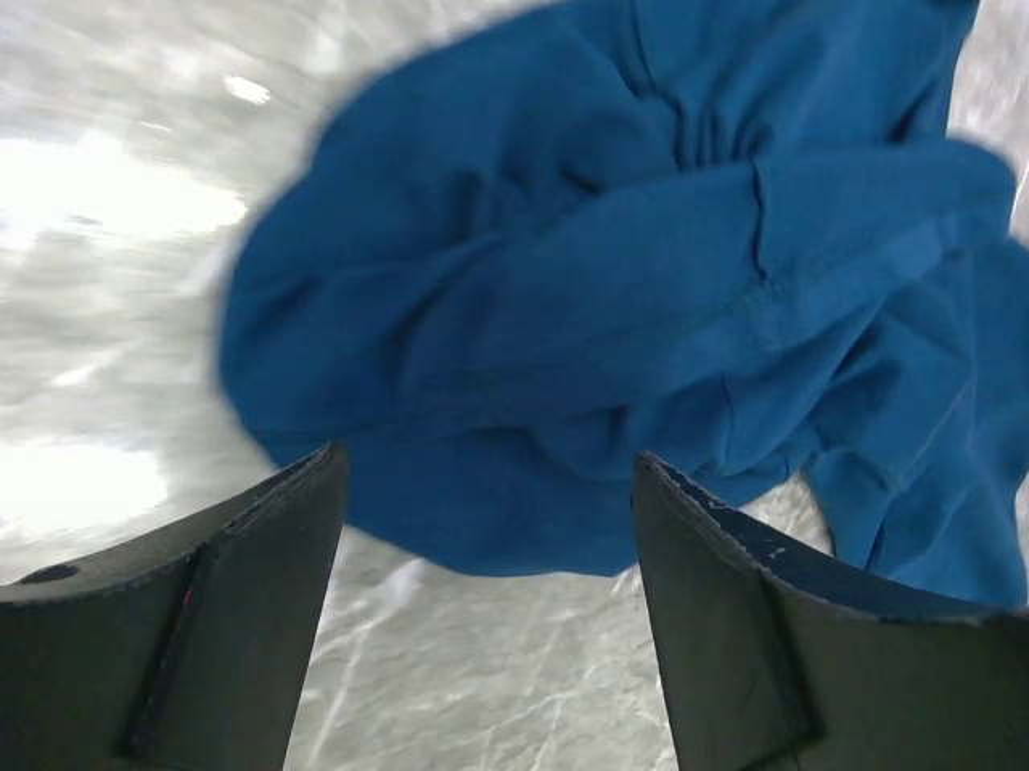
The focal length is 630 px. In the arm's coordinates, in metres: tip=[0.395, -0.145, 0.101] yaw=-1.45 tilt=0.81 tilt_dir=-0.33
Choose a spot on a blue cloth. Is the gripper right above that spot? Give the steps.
Blue cloth: at (692, 232)
Going straight down, the gripper lands at: (407, 407)
Error right in the image: about 0.086 m
Error up in the image: about 0.059 m
Image right, in the arm's axes = (cos(yaw), sin(yaw)) = (cos(-1.45), sin(-1.45)) = (0.121, -0.993)
Image up, in the arm's axes = (-sin(yaw), cos(yaw)) = (0.993, 0.121)
Move = error right * image right + error up * image up = 0.086 * (0.121, -0.993) + 0.059 * (0.993, 0.121) = (0.069, -0.078) m
New position = tip + move = (0.395, -0.145) + (0.069, -0.078) = (0.464, -0.223) m
Length of the move = sqrt(0.069^2 + (-0.078)^2) = 0.104 m
Lined up (within 0.02 m)? 0.104 >= 0.02, so no
